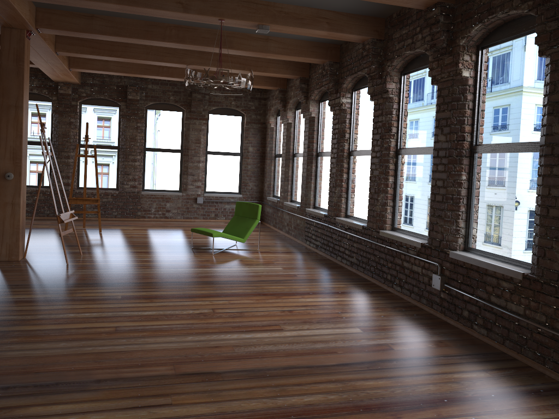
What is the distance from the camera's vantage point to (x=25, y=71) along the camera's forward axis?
254 inches

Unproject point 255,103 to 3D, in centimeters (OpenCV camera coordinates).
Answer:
(-60, -209, 1213)

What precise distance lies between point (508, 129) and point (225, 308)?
3.15 meters

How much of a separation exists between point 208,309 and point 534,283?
289 centimetres

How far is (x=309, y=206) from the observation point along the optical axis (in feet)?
29.7

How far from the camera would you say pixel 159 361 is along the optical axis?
3.45 m

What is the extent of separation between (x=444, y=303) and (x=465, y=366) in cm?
123

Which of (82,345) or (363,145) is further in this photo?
(363,145)

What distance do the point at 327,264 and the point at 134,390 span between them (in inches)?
179

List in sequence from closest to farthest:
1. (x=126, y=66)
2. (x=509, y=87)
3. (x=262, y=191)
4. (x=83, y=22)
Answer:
1. (x=509, y=87)
2. (x=83, y=22)
3. (x=126, y=66)
4. (x=262, y=191)

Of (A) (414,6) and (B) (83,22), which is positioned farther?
(B) (83,22)

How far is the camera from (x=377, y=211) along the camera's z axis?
6.28 metres

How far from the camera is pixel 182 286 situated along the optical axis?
18.3 feet

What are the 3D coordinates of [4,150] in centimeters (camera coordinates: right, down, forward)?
(-363, -48, 638)

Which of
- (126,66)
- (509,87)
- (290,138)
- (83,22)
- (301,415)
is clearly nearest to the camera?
(301,415)

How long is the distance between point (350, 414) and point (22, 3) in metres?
5.69

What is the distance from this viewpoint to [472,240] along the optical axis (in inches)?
185

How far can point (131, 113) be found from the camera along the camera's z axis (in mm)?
11337

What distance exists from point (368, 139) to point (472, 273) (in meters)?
3.02

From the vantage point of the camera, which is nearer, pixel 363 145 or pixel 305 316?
pixel 305 316

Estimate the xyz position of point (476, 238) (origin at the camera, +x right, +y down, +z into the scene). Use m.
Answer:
(1.89, 0.50, 4.65)

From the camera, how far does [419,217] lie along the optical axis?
18.4ft

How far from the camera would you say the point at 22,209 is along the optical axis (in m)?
6.54
